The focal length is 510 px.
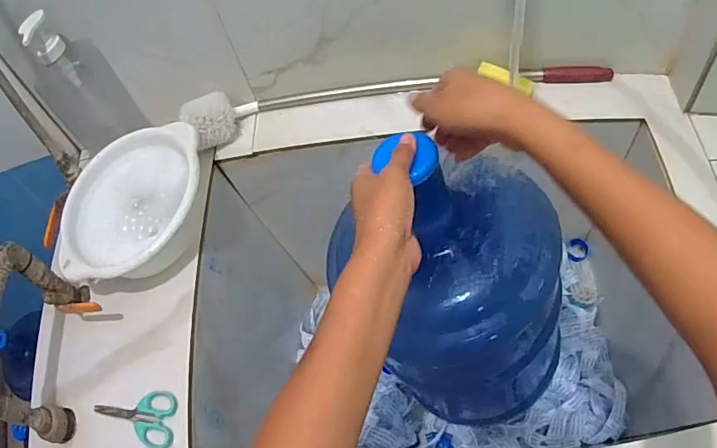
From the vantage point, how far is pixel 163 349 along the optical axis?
0.56 meters

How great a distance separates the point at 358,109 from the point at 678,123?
1.404 feet

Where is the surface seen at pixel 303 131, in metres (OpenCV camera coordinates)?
(-0.072, -0.118, 0.650)

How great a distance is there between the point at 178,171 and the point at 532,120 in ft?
1.46

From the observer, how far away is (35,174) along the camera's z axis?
0.82 meters

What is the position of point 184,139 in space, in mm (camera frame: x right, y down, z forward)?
(-217, -106, 603)

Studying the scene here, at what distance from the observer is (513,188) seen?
0.48m

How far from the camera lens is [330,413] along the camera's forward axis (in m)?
0.32

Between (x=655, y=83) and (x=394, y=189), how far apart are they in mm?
477

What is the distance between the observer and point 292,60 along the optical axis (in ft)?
2.11

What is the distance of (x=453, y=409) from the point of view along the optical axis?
2.399 feet

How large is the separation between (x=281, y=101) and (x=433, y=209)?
328mm

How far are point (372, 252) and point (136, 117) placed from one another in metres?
0.50

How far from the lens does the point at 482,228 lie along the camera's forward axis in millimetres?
470

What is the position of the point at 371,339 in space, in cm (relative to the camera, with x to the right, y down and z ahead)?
(0.8, 8.0, 34.9)

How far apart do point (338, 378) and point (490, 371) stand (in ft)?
1.15

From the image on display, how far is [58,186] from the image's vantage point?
0.86 m

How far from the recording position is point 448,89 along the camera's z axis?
0.38m
